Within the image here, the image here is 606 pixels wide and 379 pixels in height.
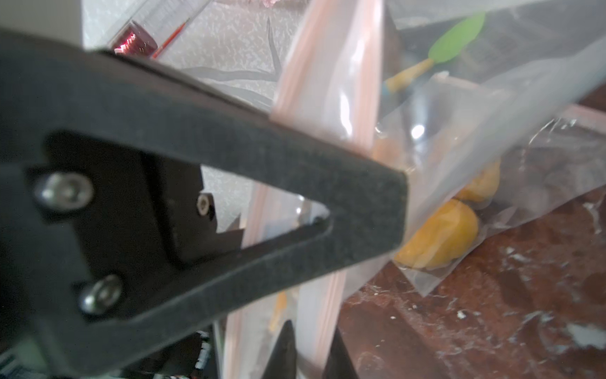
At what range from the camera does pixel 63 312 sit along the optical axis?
4.7 centimetres

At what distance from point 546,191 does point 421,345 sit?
7.22 inches

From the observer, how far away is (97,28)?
1.500ft

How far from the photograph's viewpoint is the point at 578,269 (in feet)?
0.600

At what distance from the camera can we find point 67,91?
0.127 ft

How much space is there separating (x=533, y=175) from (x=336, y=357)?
0.285 m

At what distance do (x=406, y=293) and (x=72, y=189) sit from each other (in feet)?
0.929

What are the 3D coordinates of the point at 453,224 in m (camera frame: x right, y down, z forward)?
(0.139, 0.030, 0.214)

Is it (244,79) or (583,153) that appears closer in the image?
(583,153)

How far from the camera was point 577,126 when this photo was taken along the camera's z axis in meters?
0.227

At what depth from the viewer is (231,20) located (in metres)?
0.528

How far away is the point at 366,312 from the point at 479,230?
0.147 metres

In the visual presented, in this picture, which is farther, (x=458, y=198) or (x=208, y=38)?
(x=208, y=38)

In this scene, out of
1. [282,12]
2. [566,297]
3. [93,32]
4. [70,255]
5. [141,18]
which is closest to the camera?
[70,255]

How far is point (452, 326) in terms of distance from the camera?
21.5 centimetres

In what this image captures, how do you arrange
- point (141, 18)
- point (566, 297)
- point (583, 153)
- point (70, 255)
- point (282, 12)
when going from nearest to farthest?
1. point (70, 255)
2. point (566, 297)
3. point (583, 153)
4. point (141, 18)
5. point (282, 12)

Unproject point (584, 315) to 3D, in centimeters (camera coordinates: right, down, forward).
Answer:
(20.9, 8.7, 16.8)

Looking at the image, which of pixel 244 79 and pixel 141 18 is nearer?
pixel 141 18

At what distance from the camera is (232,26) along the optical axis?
0.534 meters

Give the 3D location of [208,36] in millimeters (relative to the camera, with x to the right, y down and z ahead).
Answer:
(-203, -308, 524)

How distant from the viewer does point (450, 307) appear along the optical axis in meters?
0.223

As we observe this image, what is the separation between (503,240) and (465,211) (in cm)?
4.9

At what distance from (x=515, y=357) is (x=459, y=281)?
6.3 centimetres
